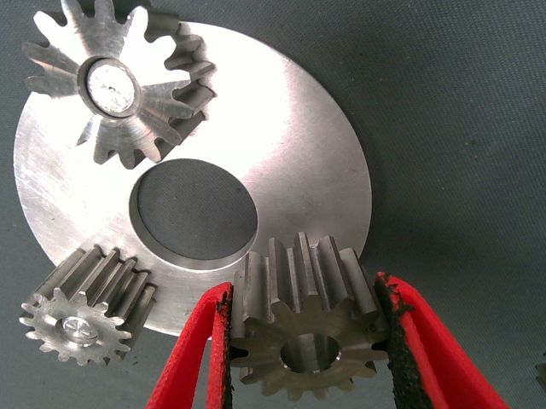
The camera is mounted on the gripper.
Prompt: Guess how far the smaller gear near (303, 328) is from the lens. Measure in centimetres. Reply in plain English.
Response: 8.1 centimeters from the camera.

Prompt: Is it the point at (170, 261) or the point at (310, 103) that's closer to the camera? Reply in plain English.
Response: The point at (310, 103) is the nearer one.

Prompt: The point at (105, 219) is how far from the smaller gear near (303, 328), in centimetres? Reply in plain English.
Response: Just about 9.2 centimeters.

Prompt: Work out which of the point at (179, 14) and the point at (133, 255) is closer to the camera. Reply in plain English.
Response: The point at (179, 14) is nearer the lens.

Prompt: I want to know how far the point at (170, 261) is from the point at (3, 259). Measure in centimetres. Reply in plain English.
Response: approx 7.9 centimeters

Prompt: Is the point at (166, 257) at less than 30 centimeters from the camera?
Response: yes

